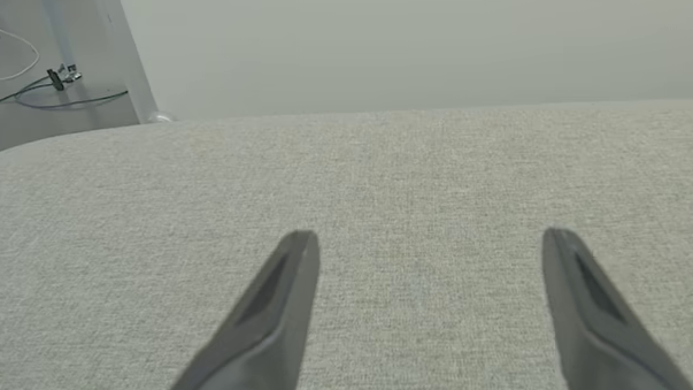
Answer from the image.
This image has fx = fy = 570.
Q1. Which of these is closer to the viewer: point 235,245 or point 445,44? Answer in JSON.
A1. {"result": "point 235,245"}

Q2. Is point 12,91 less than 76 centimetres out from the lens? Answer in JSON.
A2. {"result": false}

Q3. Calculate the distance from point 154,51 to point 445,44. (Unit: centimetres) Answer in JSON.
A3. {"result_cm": 32.5}

